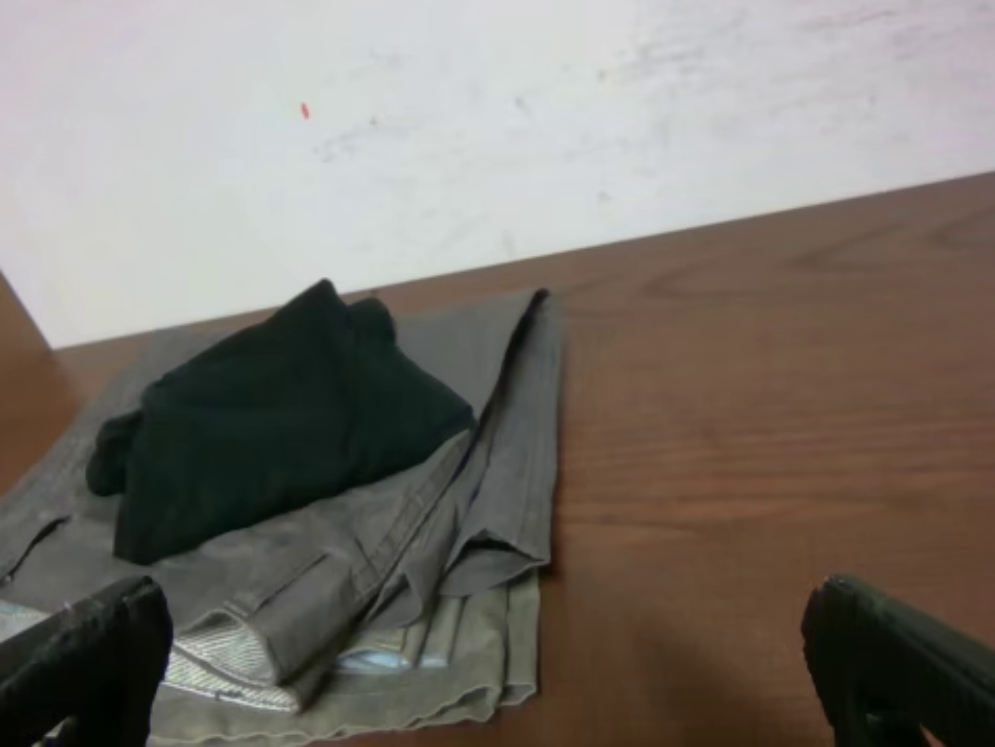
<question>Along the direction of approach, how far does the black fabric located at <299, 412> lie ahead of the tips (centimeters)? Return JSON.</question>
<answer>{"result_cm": 22.3}</answer>
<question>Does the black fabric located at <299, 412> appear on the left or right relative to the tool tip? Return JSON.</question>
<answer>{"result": "left"}</answer>
